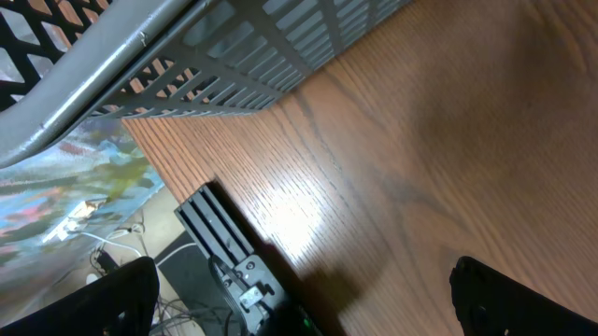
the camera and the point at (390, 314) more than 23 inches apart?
Nope.
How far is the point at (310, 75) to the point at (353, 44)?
2.3 inches.
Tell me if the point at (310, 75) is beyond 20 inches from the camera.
Nope.
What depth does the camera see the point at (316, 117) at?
13.9 inches.
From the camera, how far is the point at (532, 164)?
12.1 inches.
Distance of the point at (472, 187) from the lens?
12.7 inches.
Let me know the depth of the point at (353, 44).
13.3 inches.
